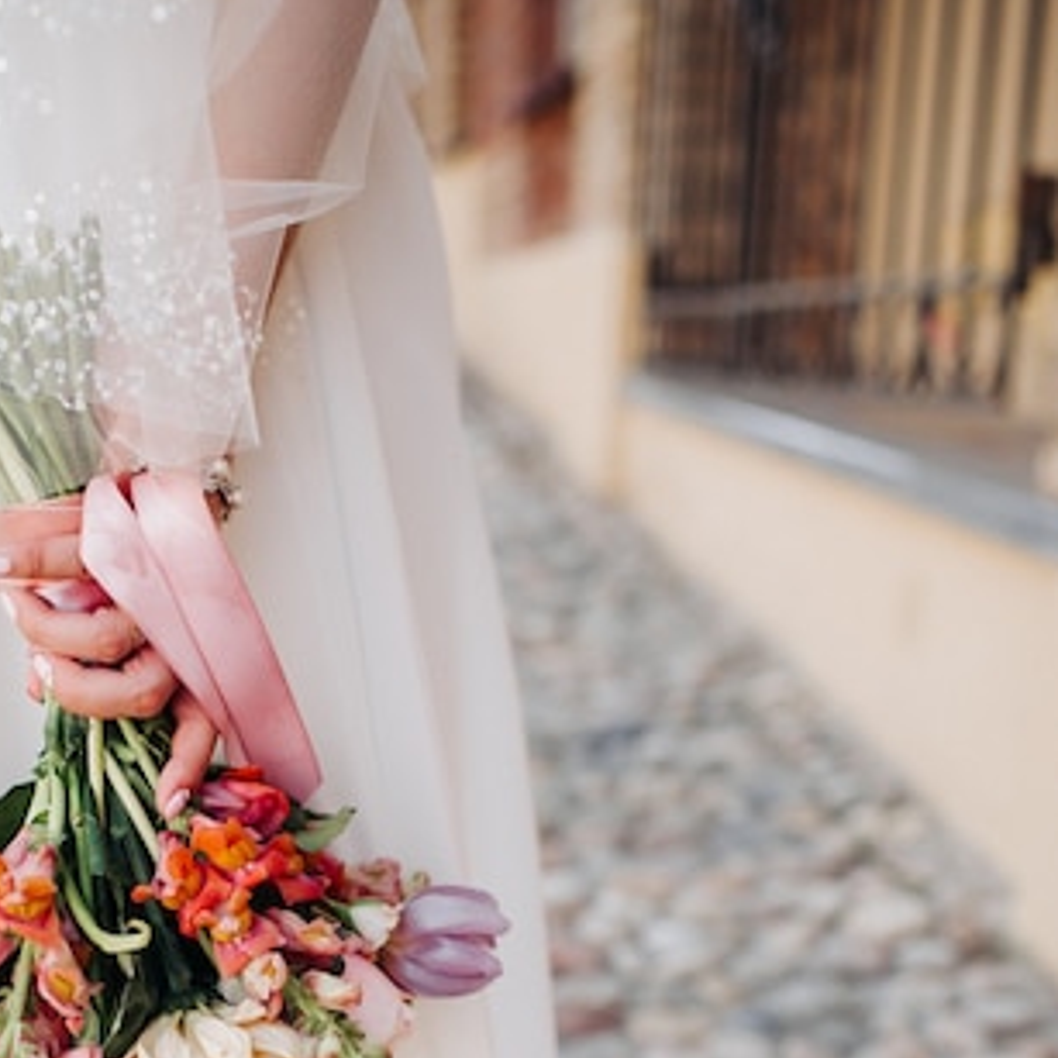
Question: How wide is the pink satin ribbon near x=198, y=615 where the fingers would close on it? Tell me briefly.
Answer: Just about 4.3 cm.

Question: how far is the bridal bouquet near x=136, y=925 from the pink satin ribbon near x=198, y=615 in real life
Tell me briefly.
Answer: Roughly 12.4 cm.

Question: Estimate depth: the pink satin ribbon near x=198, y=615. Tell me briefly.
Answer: Estimated at 112.4 cm.

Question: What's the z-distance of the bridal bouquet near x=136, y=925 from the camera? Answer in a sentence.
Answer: It's 113.3 cm away.

